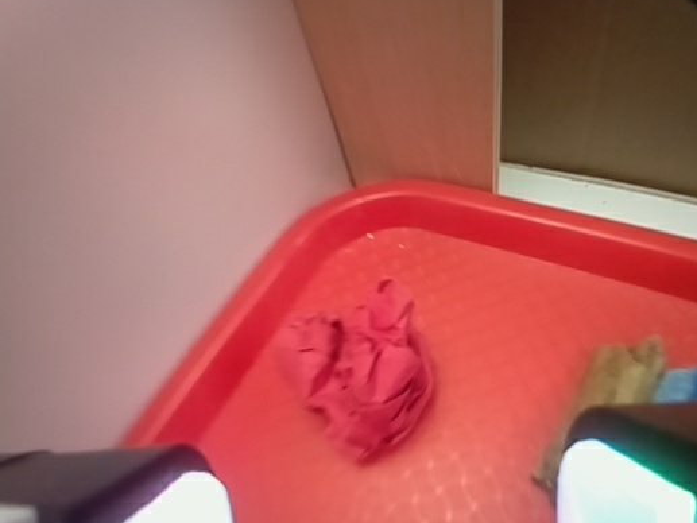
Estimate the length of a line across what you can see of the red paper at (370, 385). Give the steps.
Real size ≈ 4.7 cm
Edge pixels: (341, 318), (395, 443)
Size in pixels = √((395 − 341)² + (443 − 318)²) = 136 px
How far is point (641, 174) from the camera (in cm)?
21.5
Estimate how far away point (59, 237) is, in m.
0.130
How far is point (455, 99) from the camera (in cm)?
16.9
